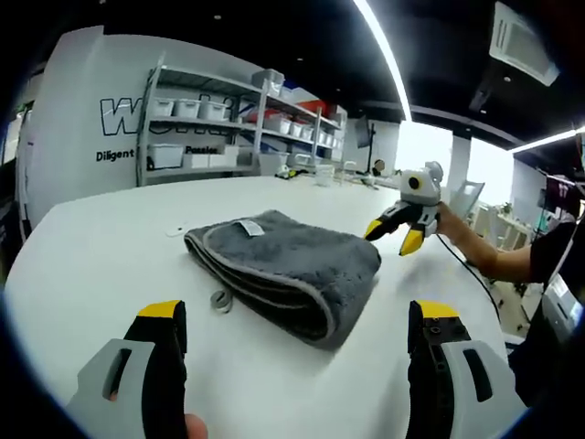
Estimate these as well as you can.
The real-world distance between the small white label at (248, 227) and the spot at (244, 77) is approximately 340 cm.
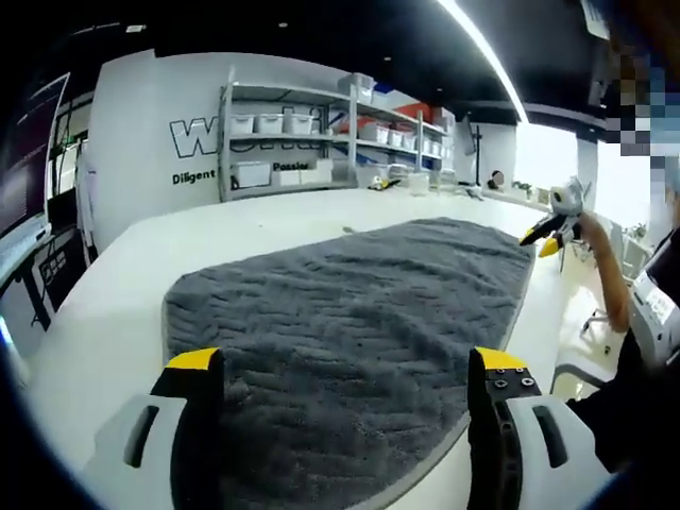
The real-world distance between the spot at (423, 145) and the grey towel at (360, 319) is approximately 416 cm.
